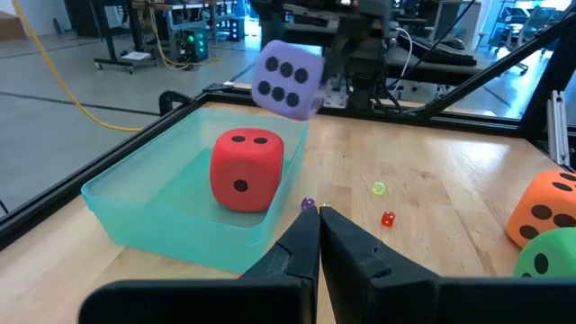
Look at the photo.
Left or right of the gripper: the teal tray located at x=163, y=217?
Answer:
left
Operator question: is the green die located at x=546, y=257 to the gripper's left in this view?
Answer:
nope
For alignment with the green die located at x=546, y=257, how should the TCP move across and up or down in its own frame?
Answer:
right by 20.6 cm and down by 10.1 cm
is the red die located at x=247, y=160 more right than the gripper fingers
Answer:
nope
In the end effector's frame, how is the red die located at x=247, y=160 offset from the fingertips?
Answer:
left by 5.7 cm, down by 4.6 cm and forward by 19.8 cm
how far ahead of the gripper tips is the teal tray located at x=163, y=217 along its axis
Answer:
14.0 cm
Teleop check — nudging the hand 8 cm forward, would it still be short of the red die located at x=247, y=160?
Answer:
yep
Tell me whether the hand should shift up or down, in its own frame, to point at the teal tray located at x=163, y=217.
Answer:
down
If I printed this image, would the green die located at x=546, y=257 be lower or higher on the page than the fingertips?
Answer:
lower
